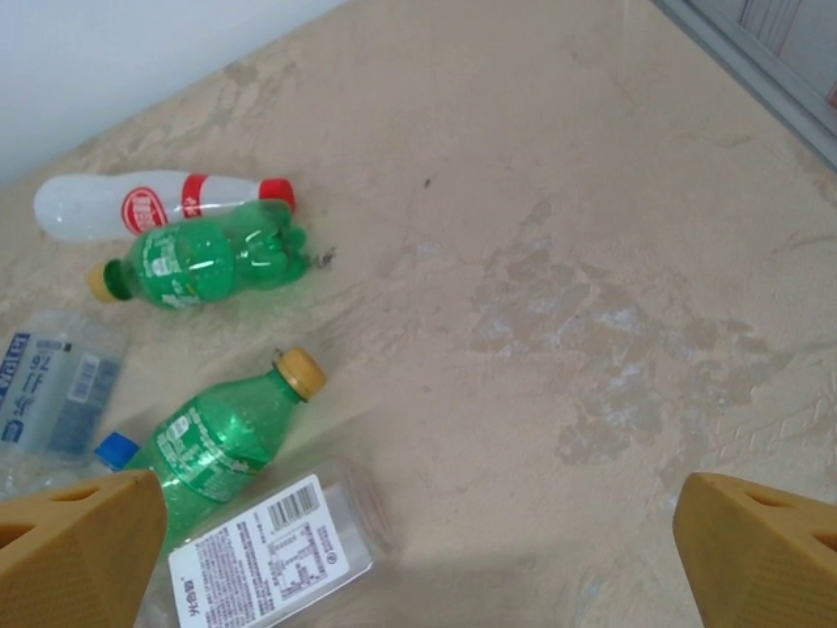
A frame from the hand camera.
Starting at the gripper's fingertips, how far do you go along each camera axis (x right, y down, z forward) to get to the barcode label? Answer in mm as x, y, z.
(-75, 91, 167)
